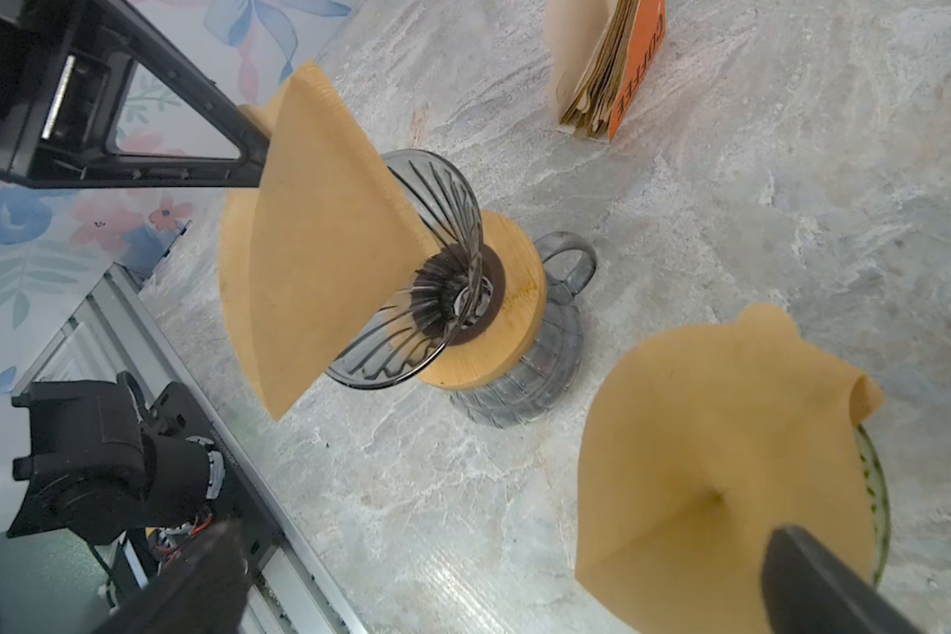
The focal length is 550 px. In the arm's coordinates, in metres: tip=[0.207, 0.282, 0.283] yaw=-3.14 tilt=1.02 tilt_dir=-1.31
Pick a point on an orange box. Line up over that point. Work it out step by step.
Orange box: at (638, 31)
Going straight down, the gripper lands at: (624, 559)
Offset right in the picture ≈ 0.026 m
Offset up in the picture ≈ 0.320 m
Picture right, in the arm's axes = (cos(yaw), sin(yaw)) = (cos(-3.14), sin(-3.14)) = (-1.000, -0.002)
Picture up, in the arm's axes = (-sin(yaw), cos(yaw)) = (0.002, -1.000)
Move = offset right × picture right + offset up × picture up = 0.026 × (-1.000, -0.002) + 0.320 × (0.002, -1.000) = (-0.025, -0.320) m
Target = tip + move = (0.207, 0.282) + (-0.025, -0.320) = (0.182, -0.038) m
Length of the move = √((-0.025)² + (-0.320)²) = 0.321 m
Lined up before the move (within 0.02 m)? 0.321 ≥ 0.02, so no
